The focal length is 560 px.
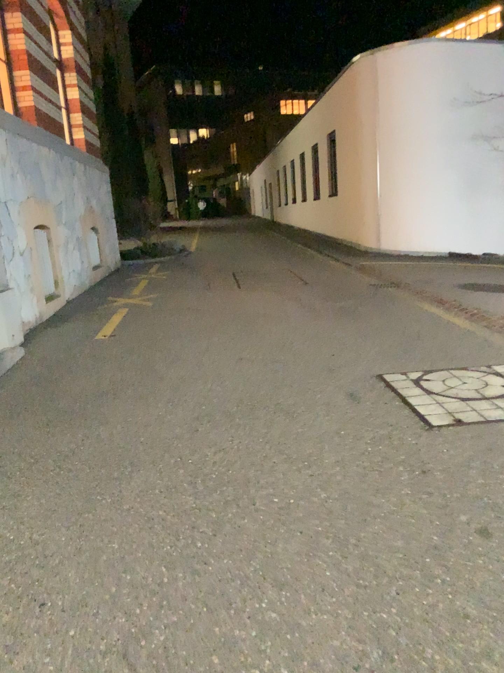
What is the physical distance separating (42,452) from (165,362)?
5.53 feet

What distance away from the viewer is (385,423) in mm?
3539

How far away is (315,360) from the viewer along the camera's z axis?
15.4 ft

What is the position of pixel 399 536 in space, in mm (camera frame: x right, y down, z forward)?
(637, 889, 2389)

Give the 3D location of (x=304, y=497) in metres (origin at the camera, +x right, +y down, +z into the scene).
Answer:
(0.27, 0.83, 2.75)

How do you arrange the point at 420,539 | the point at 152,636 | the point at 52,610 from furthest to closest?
the point at 420,539 → the point at 52,610 → the point at 152,636

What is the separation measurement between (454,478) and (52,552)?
1945 millimetres

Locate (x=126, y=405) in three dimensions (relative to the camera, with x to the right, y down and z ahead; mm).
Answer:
(-914, 554, 4070)

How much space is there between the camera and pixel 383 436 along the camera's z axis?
3.36 meters

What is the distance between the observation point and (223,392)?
13.8 ft

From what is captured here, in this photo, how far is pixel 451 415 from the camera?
3578 mm

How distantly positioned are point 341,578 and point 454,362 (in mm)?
2696

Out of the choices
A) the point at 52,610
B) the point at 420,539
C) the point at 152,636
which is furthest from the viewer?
the point at 420,539

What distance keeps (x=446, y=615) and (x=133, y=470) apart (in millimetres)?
1778

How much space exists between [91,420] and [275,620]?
88.7 inches

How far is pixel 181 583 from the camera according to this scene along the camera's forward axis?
2172 millimetres

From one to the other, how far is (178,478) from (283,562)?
35.7 inches

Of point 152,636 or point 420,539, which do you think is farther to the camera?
point 420,539

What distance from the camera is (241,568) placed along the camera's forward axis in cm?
225

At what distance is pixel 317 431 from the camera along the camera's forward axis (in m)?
3.48

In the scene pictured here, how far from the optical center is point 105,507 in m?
2.73
